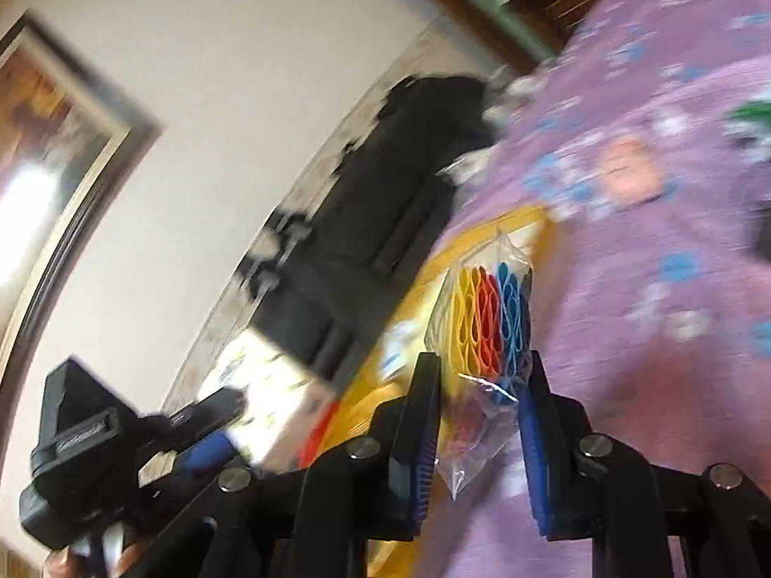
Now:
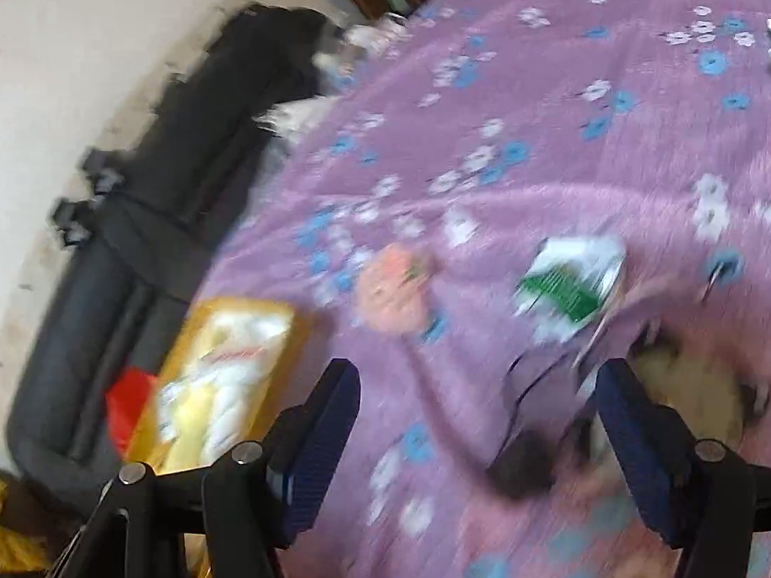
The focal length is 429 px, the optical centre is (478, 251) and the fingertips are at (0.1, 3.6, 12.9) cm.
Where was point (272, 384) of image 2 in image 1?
[534, 266]
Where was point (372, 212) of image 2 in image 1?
[594, 135]
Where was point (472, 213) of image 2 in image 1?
[677, 108]
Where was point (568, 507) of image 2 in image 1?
out of view
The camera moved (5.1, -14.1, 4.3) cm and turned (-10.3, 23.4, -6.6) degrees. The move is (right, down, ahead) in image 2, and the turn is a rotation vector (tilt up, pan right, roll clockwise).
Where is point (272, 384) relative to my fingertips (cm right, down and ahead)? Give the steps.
Same point in image 1: (534, 266)
Lens distortion: too large to triangulate
Depth by eye ≈ 24.8 cm
Right of the camera ≈ -13.5 cm
Down from the camera ≈ 8.7 cm
Offset = (right, down, depth) - fingertips = (-13.5, 8.7, 24.8) - (0.1, 3.6, 12.9) = (-13.6, 5.1, 11.9) cm
Would the fingertips close on that exact spot? no
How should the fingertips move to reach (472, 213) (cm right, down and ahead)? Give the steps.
Same point in image 1: (677, 108)
Lens distortion: too large to triangulate
Depth by eye ≈ 28.7 cm
Right of the camera = (x - centre x) * depth / focal length = (472 - 478) * 28.7 / 429 = -0.4 cm
Down from the camera = (y - centre y) * depth / focal length = (213 - 251) * 28.7 / 429 = -2.5 cm
Offset = (right, down, depth) - fingertips = (-0.4, -2.5, 28.7) - (0.1, 3.6, 12.9) = (-0.5, -6.1, 15.8) cm
Would the fingertips close on that exact spot? no
